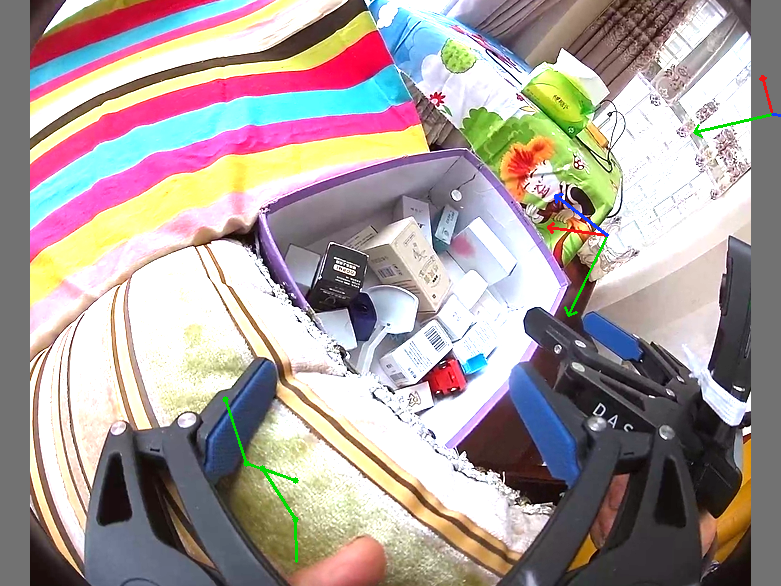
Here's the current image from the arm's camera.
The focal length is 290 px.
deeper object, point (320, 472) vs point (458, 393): point (458, 393)
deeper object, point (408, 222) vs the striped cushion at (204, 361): point (408, 222)
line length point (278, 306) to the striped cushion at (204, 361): 57 mm
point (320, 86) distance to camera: 300 mm
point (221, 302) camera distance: 121 mm
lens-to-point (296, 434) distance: 88 mm
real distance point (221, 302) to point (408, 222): 212 mm
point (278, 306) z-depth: 146 mm
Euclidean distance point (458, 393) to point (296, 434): 245 mm
